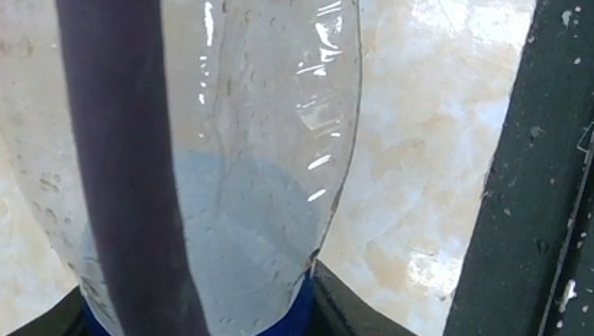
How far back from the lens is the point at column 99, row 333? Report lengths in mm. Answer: Approx. 100 mm.
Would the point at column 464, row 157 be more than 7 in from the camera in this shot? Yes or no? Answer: Yes.
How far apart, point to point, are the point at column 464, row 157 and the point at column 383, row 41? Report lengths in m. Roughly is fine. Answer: Approx. 0.06 m.
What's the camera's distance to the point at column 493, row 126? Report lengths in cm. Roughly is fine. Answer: Approx. 28 cm.
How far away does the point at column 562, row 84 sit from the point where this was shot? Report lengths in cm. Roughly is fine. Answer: Approx. 28 cm.
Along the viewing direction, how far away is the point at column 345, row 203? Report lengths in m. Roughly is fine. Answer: Approx. 0.28 m.
